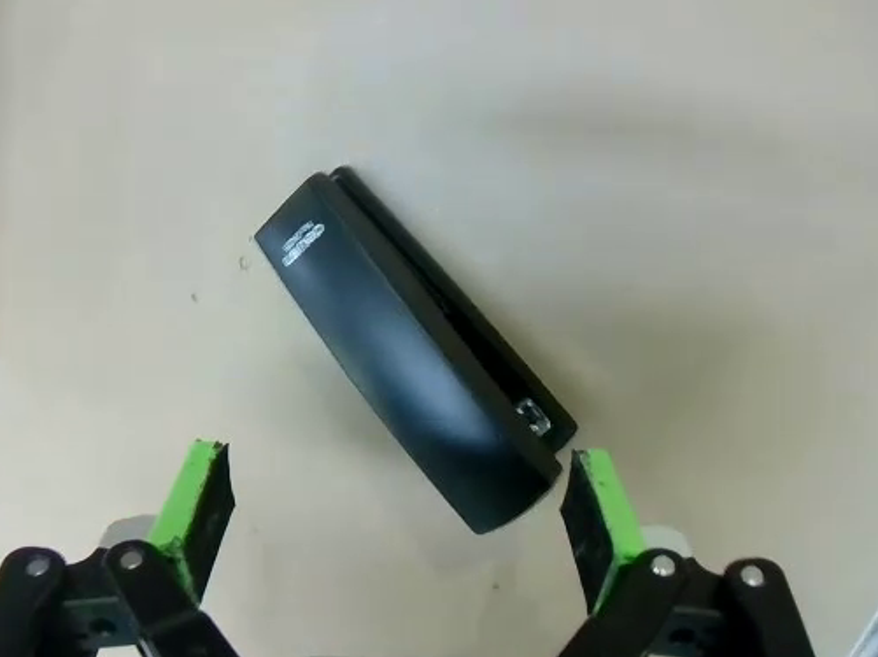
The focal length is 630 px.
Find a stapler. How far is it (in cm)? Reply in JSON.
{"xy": [414, 356], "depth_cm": 16.4}
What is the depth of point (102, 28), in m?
0.23
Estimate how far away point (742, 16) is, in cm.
16.4
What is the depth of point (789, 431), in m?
0.18
